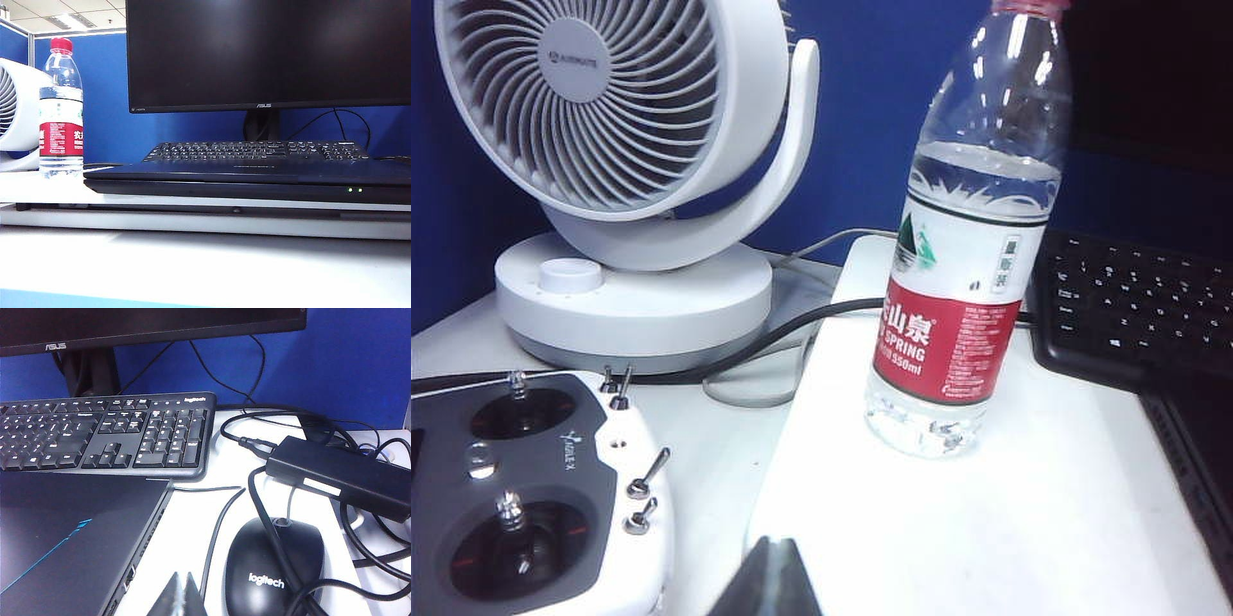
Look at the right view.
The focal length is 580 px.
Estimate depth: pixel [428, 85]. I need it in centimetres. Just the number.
38.9
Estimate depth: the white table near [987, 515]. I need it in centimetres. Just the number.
26.5
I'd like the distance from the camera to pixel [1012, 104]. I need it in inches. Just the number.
8.7
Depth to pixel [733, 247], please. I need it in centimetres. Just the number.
49.8
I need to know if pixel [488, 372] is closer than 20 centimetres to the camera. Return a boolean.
False
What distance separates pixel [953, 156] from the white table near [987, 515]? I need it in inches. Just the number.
6.3
